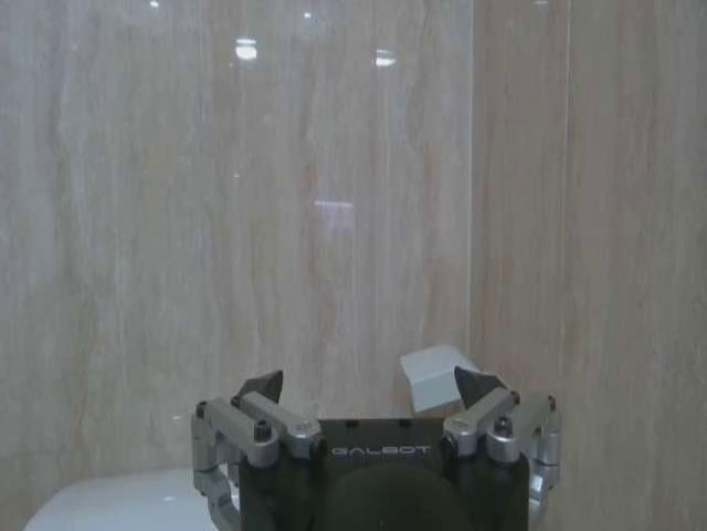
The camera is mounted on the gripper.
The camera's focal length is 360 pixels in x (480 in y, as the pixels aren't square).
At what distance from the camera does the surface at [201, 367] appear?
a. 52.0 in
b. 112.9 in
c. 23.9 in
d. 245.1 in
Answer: c
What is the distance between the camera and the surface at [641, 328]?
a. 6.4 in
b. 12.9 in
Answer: b
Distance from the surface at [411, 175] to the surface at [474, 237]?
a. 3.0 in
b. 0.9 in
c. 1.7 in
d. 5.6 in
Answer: d
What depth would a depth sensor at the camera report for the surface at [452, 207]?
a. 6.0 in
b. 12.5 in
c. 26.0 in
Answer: c
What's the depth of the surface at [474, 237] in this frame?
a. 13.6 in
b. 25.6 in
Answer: b
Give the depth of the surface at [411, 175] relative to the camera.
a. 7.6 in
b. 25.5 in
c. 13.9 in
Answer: b
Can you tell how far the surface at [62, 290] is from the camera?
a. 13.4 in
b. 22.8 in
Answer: b
